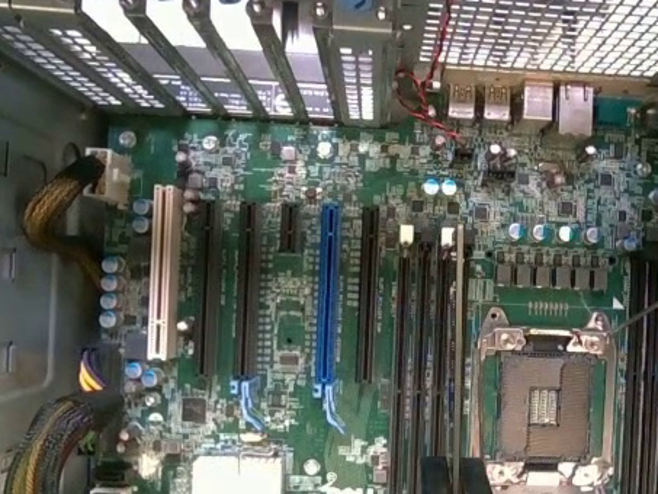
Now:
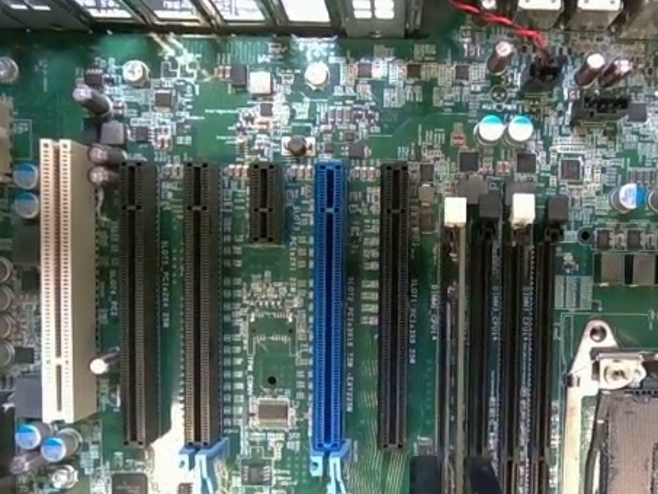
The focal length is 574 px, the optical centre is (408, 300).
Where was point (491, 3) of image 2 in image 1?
[432, 112]
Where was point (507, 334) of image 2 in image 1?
[438, 315]
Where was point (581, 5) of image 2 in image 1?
[486, 116]
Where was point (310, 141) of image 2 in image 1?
[318, 190]
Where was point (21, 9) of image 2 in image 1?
[140, 102]
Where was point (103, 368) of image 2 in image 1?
[185, 327]
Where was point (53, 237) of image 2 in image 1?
[159, 245]
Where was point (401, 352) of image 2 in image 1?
[372, 324]
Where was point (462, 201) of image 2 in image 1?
[411, 229]
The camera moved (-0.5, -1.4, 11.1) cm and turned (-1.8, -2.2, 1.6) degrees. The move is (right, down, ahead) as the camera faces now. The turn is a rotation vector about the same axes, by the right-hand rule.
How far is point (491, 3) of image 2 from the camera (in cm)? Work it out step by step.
Same point in image 1: (432, 112)
Lens distortion: small
Without the rotation = (432, 112) rotated by (1.8, 2.2, -1.6) degrees = (449, 90)
Shift in y = 90 - 3 = 87 px
Pixels from centre = 90 - 300 = -210 px
Depth = (focal length × move down - pixels from centre × move ahead) / shift = (574 × (-1.4) - (-210) × 11.1) / 87 = (-803.6 - (-2331)) / 87 = 1527.4 / 87 = 17.6 cm
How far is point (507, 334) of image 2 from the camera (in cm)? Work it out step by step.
Same point in image 1: (438, 315)
Lens distortion: small
Without the rotation = (438, 315) rotated by (1.8, 2.2, -1.6) degrees = (460, 296)
Shift in x = 460 - 507 = -47 px
Pixels from centre = 460 - 408 = 52 px
Depth = (focal length × move right - pixels from centre × move ahead) / shift = (574 × (-0.5) - 52 × 11.1) / (-47) = (-287 - 577.2) / (-47) = -864.2 / (-47) = 18.4 cm
